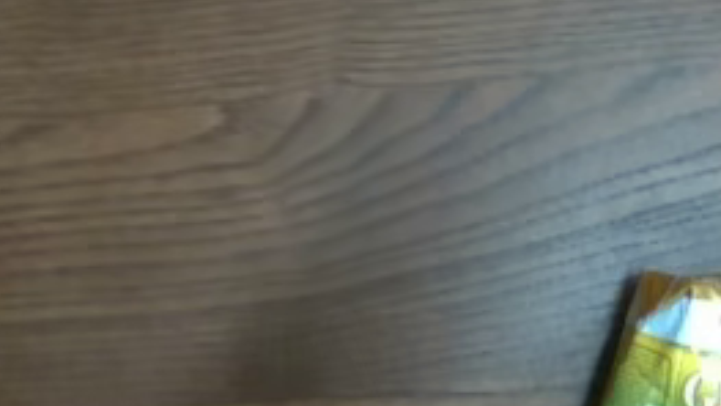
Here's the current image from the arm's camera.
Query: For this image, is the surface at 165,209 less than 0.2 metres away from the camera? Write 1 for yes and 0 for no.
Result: 0
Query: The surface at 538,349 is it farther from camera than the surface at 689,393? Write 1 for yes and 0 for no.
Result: 1
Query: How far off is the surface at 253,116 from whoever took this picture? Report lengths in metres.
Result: The surface at 253,116 sits about 0.376 metres away.
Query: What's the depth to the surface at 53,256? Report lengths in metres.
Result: I'd estimate 0.380 metres.
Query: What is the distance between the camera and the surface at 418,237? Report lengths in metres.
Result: 0.358 metres from the camera.
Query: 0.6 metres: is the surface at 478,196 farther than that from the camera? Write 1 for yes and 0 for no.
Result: 0
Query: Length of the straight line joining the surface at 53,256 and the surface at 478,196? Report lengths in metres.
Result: Somewhere around 0.177 metres.
